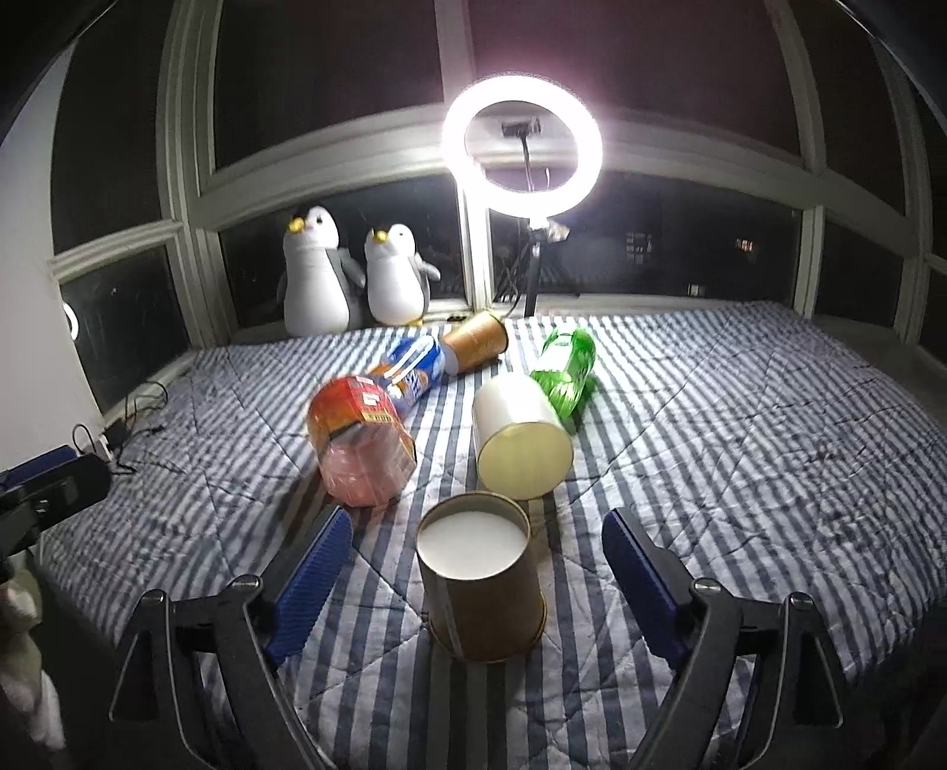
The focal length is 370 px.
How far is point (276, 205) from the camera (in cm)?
64.5
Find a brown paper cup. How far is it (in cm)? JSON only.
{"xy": [488, 618], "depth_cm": 15.2}
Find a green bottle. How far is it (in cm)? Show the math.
Pixel: (567, 359)
Endpoints: (539, 359), (586, 380)
Apparent span = √((586 - 539)² + (380 - 359)²) = 51 px
Real span ≈ 5.5 cm
Distance = focal length · real span / apparent span = 370 · 5.5 / 51 = 39.9 cm
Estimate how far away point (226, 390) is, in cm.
52.2
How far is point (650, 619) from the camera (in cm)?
7.2
